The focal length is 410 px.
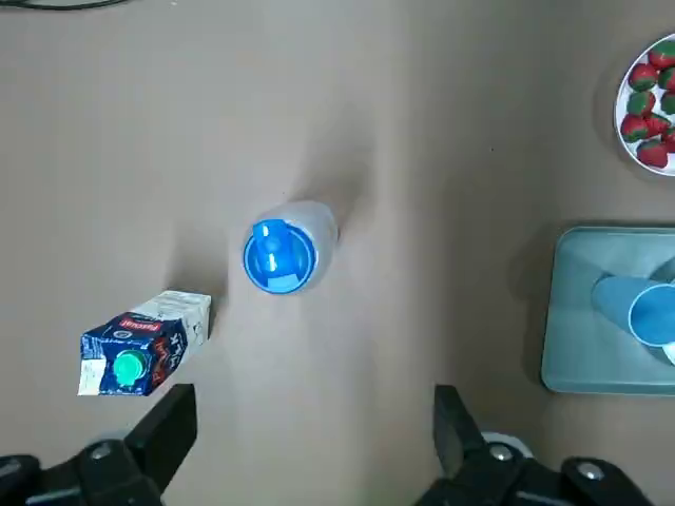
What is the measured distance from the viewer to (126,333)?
447 millimetres

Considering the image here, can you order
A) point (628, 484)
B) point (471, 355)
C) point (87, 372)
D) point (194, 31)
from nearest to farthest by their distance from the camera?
point (628, 484) < point (87, 372) < point (194, 31) < point (471, 355)

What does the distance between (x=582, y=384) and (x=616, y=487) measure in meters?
0.628

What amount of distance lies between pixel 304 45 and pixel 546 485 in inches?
22.88

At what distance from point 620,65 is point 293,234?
52.0 centimetres

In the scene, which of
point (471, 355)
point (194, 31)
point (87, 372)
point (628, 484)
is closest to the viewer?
point (628, 484)

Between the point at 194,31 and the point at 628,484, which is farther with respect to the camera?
the point at 194,31

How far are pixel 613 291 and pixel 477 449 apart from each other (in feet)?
1.809

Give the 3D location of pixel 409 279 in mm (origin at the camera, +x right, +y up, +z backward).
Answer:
(104, -31, -603)

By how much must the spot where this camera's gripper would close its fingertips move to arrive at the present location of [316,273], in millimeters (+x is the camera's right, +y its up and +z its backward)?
(-12, 37, -223)

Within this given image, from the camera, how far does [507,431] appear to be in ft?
2.099

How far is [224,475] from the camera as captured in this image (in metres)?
0.665

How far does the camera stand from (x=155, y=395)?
64.5 cm

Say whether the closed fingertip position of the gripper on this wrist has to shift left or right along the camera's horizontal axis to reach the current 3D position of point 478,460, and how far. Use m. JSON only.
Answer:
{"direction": "right", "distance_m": 0.041}

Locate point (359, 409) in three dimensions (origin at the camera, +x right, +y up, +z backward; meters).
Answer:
(0.031, -0.236, -0.640)

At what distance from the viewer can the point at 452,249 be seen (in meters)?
0.594

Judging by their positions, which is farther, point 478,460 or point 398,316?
point 398,316

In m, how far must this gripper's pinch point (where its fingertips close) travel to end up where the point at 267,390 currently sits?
0.517

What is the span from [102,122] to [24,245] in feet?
0.730

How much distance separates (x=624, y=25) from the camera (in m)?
0.539

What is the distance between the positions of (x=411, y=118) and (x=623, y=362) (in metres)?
0.479

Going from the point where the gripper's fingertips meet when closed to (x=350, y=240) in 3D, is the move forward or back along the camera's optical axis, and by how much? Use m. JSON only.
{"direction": "forward", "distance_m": 0.440}

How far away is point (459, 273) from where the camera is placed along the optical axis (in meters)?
0.600

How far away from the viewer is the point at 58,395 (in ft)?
2.129

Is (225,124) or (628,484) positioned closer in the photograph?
(628,484)

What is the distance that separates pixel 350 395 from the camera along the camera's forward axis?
2.088ft

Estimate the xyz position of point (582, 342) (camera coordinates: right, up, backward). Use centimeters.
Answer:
(36.3, -12.4, -60.5)
